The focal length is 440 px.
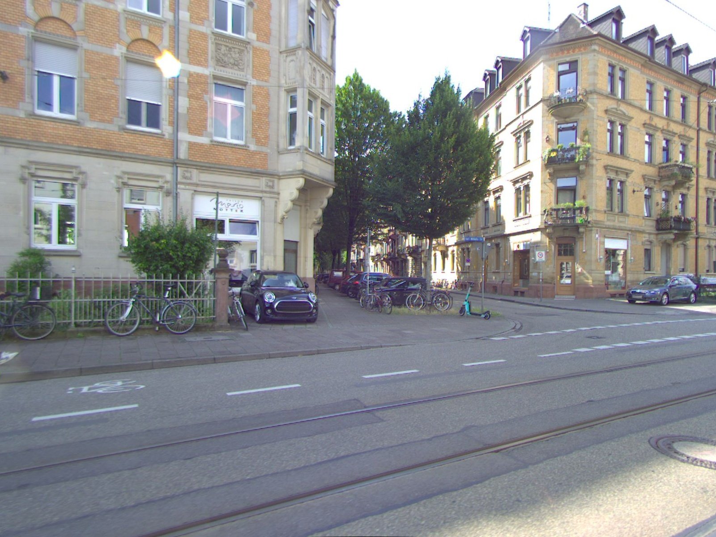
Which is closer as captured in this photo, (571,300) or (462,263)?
(571,300)

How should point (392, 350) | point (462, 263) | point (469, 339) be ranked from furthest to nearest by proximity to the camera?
1. point (462, 263)
2. point (469, 339)
3. point (392, 350)

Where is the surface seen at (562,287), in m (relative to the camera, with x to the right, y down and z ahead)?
(13.10, 1.20, 27.97)

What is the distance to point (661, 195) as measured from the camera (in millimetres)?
31820

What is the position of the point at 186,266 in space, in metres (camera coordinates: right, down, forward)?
(-4.79, -0.07, 12.46)

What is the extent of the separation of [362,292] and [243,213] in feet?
18.8

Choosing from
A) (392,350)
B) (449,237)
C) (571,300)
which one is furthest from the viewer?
(449,237)

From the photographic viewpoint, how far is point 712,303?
2202 centimetres

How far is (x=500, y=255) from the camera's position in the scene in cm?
3398

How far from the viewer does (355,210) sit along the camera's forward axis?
38.4 meters

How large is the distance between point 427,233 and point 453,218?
1.17 metres

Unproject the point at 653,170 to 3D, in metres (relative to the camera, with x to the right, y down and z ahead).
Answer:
(21.04, -6.68, 30.93)

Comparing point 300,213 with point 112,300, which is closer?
point 112,300

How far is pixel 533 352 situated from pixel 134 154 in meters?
13.7

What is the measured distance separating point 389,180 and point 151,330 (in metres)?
10.2

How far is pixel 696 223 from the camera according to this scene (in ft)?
111

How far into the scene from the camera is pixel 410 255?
63.0 metres

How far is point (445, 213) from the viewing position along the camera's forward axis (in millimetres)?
16455

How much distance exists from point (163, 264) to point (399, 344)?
264 inches

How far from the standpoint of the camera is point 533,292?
93.6 ft

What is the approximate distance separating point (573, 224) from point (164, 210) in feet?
77.1

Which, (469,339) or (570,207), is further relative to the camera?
(570,207)

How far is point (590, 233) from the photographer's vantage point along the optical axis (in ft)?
88.9
